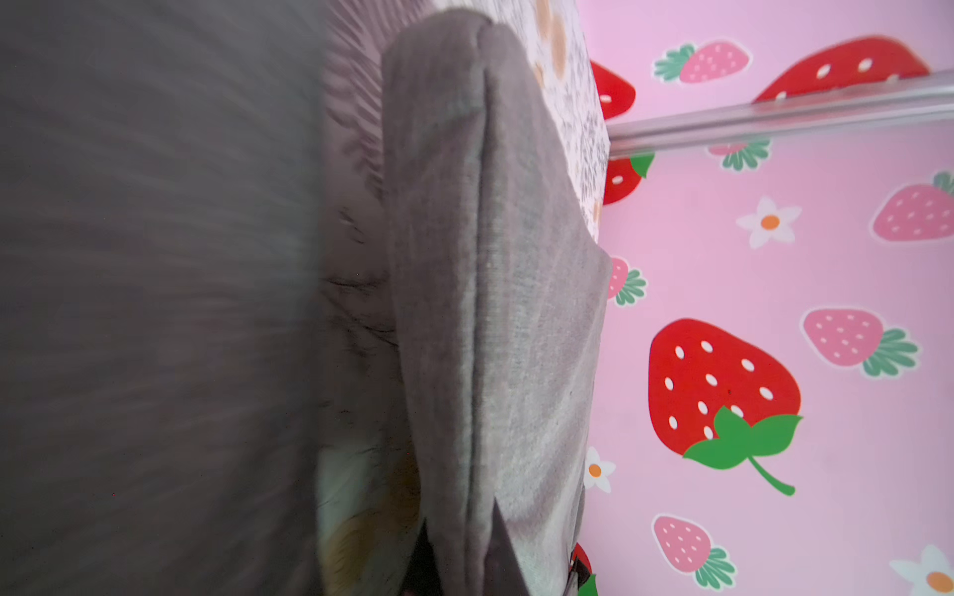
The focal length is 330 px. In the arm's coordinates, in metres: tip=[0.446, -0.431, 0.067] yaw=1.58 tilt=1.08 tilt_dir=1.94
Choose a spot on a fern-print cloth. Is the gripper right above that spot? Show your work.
Fern-print cloth: at (365, 21)
Going straight down, the gripper lands at: (355, 450)
Offset right in the picture: about 0.009 m
Offset up in the picture: about 0.131 m
Picture right, in the arm's axes = (cos(yaw), sin(yaw)) = (cos(1.58), sin(1.58)) = (-0.009, 1.000)
Picture up, in the arm's axes = (-sin(yaw), cos(yaw)) = (-1.000, -0.009)
Move = offset right * picture right + offset up * picture up = 0.009 * (-0.009, 1.000) + 0.131 * (-1.000, -0.009) = (-0.131, 0.008) m
New position = tip + move = (0.446, -0.431) + (-0.131, 0.008) = (0.315, -0.423) m
Length of the move = sqrt((-0.131)^2 + 0.008^2) = 0.131 m
Lined up (within 0.02 m)? 0.131 >= 0.02, so no
